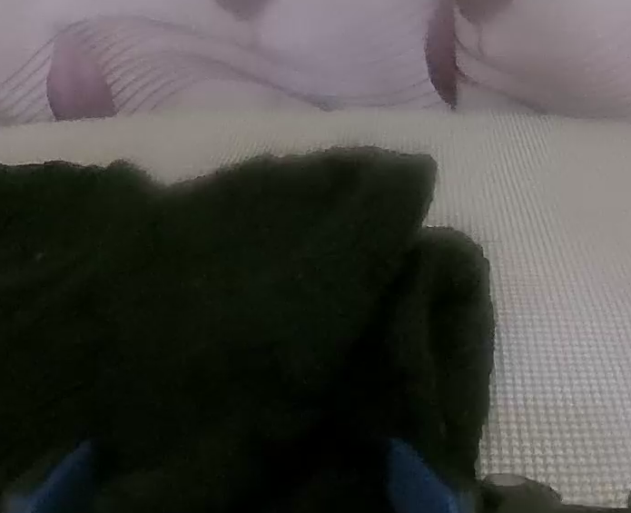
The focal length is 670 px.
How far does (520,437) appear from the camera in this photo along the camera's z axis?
0.182 metres

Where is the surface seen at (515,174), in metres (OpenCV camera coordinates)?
(0.106, -0.043, 0.345)

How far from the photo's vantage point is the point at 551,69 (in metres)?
0.399

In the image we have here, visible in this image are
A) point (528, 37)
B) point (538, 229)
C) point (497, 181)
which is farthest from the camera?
point (528, 37)

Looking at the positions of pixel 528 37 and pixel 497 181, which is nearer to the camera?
pixel 497 181

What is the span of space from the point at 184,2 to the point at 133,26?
44 mm

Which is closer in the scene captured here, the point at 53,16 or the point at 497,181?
the point at 497,181

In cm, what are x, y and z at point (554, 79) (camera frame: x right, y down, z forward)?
(15.4, -11.2, 40.3)

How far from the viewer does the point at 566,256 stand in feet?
0.888

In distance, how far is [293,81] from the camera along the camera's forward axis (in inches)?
18.08

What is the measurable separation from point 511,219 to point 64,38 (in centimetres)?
35.0

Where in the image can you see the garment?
(104,320)

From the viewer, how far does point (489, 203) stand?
0.318m

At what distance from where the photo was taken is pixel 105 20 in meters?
0.452

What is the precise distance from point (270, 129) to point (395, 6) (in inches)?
4.56

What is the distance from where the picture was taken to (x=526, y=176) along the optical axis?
1.118ft

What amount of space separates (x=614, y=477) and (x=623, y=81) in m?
0.318

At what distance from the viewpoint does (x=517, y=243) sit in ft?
0.924
